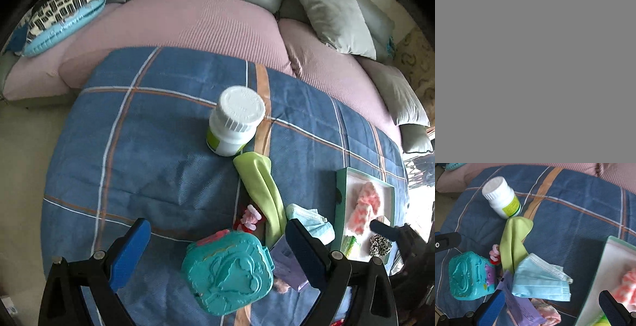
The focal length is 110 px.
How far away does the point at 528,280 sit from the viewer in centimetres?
16.0

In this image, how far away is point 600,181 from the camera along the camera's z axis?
250 millimetres

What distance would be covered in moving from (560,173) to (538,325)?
1.241 feet

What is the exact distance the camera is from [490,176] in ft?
1.158

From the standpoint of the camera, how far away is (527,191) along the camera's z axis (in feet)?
0.918

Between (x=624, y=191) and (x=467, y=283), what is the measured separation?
0.434 metres

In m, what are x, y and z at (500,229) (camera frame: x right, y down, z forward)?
(-0.082, -0.037, 0.258)

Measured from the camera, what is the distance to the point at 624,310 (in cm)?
5.3

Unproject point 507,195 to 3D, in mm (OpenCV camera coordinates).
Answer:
(-57, -99, 205)

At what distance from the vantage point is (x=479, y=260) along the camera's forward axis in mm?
176

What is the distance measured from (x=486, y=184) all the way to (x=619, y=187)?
0.349 m

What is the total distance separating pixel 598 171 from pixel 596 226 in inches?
10.95

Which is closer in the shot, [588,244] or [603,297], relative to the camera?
[603,297]

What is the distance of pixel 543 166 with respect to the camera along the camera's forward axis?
31.4cm

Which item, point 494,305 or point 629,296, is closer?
point 494,305

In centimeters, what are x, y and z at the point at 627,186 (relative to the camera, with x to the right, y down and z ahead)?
(29.6, -21.2, 24.7)

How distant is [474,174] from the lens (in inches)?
19.82

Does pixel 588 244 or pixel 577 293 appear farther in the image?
pixel 588 244

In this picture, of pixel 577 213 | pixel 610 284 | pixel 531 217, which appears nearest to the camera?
pixel 610 284

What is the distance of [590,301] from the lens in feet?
0.549

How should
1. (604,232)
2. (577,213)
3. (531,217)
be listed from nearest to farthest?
(604,232)
(577,213)
(531,217)

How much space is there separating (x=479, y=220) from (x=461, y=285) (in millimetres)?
193

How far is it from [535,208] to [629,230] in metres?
0.224
